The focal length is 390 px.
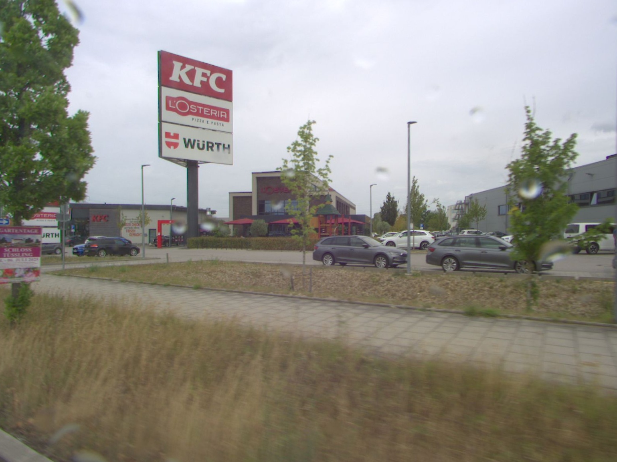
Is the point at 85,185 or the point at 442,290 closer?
the point at 85,185

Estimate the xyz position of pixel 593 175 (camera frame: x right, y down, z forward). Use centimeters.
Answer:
(2323, -436, 3164)

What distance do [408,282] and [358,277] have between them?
2.19 metres

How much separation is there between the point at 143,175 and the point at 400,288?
19.0 m

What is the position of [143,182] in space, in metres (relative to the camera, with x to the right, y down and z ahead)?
(-10.82, -3.08, 26.10)

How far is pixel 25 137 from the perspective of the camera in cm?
636

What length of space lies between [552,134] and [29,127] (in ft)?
35.4

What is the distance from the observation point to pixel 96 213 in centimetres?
6366

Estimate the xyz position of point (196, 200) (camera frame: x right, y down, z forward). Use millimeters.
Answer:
(-12439, -3284, 44112)

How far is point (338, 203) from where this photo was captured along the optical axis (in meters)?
55.6

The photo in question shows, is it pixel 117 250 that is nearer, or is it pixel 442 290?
pixel 442 290

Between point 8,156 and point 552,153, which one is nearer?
point 8,156

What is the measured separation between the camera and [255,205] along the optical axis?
54459mm

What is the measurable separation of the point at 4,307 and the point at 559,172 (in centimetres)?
1234

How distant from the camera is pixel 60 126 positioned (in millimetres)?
6194

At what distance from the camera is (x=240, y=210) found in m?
55.4

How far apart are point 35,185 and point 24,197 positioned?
0.24 metres

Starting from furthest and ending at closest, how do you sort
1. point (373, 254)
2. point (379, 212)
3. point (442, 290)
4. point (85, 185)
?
point (379, 212)
point (373, 254)
point (442, 290)
point (85, 185)

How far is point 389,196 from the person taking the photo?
1926 inches

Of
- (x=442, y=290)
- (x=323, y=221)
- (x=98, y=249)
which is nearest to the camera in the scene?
(x=442, y=290)

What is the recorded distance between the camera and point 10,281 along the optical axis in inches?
244

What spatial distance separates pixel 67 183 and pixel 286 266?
14.0 metres

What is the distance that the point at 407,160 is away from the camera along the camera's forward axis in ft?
51.7
